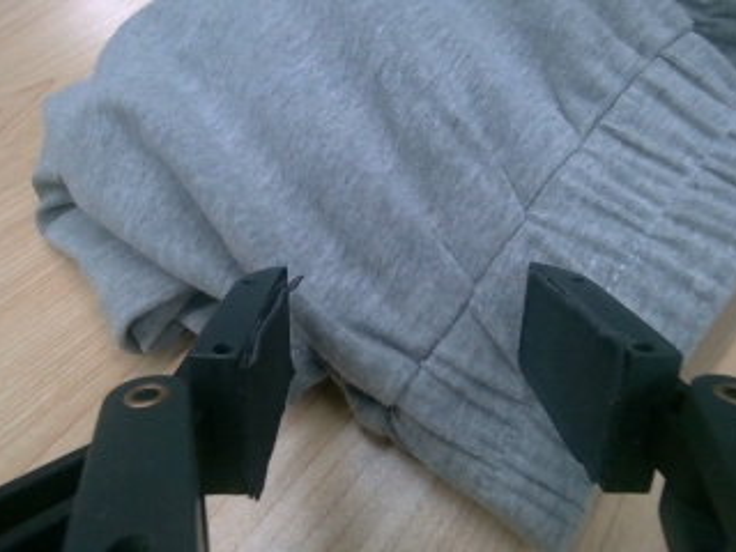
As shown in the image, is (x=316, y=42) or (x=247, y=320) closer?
(x=247, y=320)

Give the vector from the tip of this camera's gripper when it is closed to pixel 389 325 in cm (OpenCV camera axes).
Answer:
(-0.2, 0.2, -1.6)

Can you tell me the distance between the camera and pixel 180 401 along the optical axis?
0.065m

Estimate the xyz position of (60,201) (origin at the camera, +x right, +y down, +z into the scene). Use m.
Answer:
(-0.101, -0.025, 0.161)

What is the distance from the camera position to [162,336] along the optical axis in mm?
130

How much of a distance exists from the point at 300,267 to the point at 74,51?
0.212 m

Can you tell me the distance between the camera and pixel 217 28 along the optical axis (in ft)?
0.474

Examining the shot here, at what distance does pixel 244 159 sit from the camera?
0.112m

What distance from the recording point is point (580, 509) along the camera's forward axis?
0.088 meters

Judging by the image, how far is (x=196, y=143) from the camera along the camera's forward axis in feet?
0.368

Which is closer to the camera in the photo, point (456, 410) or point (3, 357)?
point (456, 410)

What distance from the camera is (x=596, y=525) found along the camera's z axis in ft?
0.305

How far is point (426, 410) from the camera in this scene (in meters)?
0.095

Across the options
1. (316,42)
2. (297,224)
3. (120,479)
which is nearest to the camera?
(120,479)

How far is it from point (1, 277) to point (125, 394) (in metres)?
0.129

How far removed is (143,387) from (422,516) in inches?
2.86

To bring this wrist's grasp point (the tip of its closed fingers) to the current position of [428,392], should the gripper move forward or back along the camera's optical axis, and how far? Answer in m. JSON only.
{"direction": "back", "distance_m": 0.018}

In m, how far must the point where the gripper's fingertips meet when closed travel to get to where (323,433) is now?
0.038

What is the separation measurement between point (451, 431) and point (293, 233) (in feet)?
0.164

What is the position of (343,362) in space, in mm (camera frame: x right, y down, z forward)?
(-5, 16, 95)

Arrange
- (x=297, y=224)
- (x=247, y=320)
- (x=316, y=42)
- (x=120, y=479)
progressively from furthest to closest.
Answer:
(x=316, y=42) > (x=297, y=224) > (x=247, y=320) > (x=120, y=479)

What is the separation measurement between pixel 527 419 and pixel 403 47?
0.092 metres

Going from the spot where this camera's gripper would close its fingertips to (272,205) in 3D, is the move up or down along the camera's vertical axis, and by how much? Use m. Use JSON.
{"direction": "up", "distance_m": 0.022}

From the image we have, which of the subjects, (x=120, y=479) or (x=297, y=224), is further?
(x=297, y=224)

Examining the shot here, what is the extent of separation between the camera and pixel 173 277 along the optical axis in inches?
4.67

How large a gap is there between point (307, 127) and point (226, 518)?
93mm

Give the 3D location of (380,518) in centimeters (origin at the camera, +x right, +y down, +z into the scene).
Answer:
(0.3, 5.5, 11.2)
